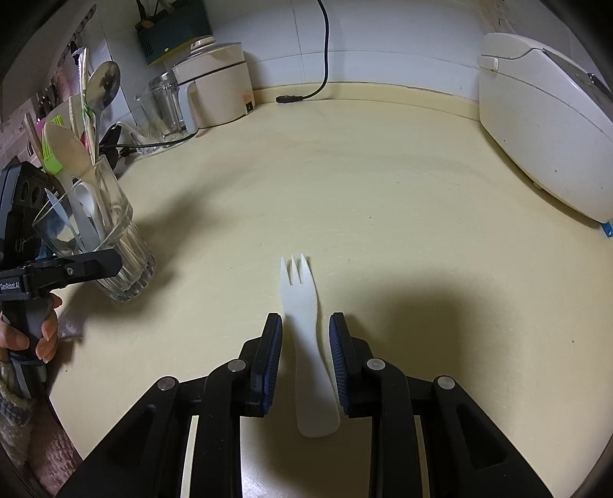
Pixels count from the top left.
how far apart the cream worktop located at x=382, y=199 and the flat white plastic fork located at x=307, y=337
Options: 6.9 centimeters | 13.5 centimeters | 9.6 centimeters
13.5 centimeters
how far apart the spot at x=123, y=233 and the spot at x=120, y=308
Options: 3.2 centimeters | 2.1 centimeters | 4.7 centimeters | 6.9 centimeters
6.9 centimeters
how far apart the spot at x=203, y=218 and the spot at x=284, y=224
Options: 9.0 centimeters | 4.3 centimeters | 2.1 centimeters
9.0 centimeters
